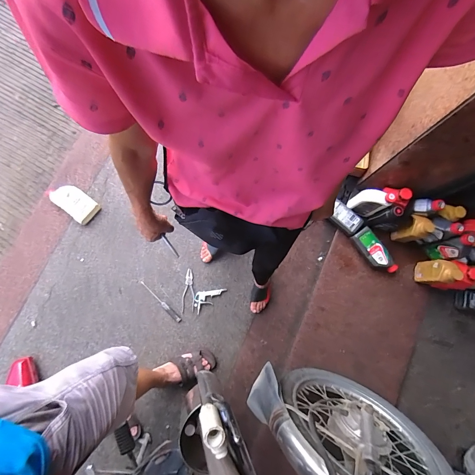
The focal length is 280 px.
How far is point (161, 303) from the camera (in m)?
1.29
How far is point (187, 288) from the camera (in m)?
1.30
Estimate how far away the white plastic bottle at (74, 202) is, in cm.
135.9
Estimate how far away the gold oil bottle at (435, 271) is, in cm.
126.1
